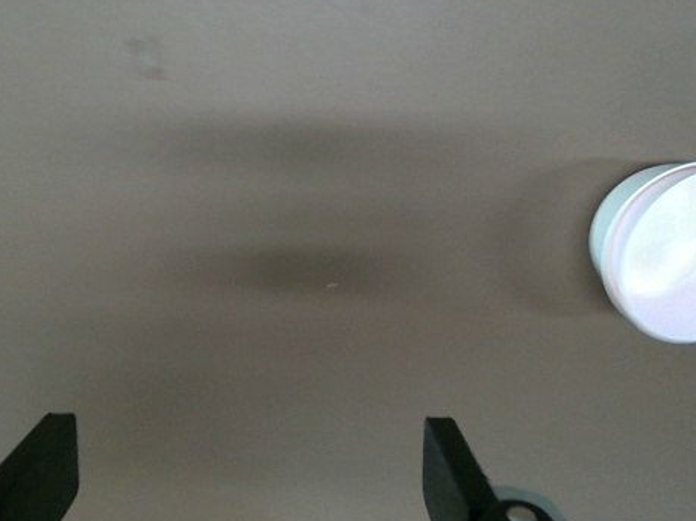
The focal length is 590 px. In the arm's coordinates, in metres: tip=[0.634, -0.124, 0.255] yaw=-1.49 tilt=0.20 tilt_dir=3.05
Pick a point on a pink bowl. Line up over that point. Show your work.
Pink bowl: at (693, 262)
Where the gripper would land: (287, 186)
Offset right in the picture ≈ 0.296 m
Offset up in the picture ≈ -0.059 m
Picture right, in the arm's axes = (cos(yaw), sin(yaw)) = (cos(-1.49), sin(-1.49)) = (0.081, -0.997)
Picture up, in the arm's axes = (-sin(yaw), cos(yaw)) = (0.997, 0.081)
Move = offset right × picture right + offset up × picture up = 0.296 × (0.081, -0.997) + (-0.059) × (0.997, 0.081) = (-0.035, -0.300) m
Target = tip + move = (0.634, -0.124) + (-0.035, -0.300) = (0.599, -0.424) m
Length of the move = √((-0.035)² + (-0.300)²) = 0.302 m
Lined up to begin with (within 0.02 m)? 0.302 ≥ 0.02, so no
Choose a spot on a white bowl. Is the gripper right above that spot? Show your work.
White bowl: at (607, 233)
Where the gripper would land: (287, 186)
Offset right in the picture ≈ 0.222 m
Offset up in the picture ≈ -0.031 m
Picture right, in the arm's axes = (cos(yaw), sin(yaw)) = (cos(-1.49), sin(-1.49)) = (0.081, -0.997)
Picture up, in the arm's axes = (-sin(yaw), cos(yaw)) = (0.997, 0.081)
Move = offset right × picture right + offset up × picture up = 0.222 × (0.081, -0.997) + (-0.031) × (0.997, 0.081) = (-0.013, -0.224) m
Target = tip + move = (0.634, -0.124) + (-0.013, -0.224) = (0.621, -0.348) m
Length of the move = √((-0.013)² + (-0.224)²) = 0.224 m
Lined up (within 0.02 m)? 0.224 ≥ 0.02, so no
